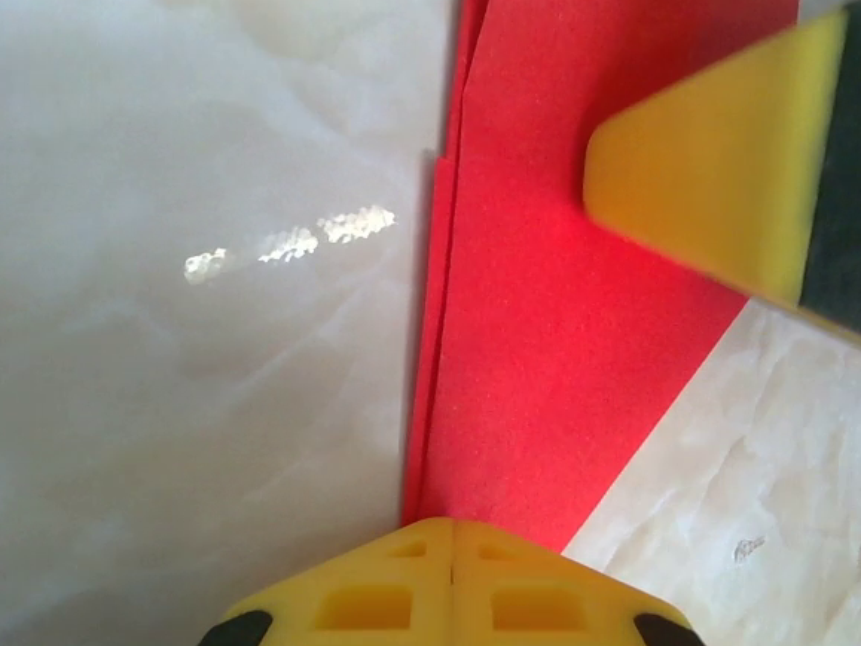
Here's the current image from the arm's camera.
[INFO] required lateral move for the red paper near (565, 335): right
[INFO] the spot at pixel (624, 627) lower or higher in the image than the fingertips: lower
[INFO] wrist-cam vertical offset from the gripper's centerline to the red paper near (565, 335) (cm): up by 3
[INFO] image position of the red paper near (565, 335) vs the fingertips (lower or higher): higher
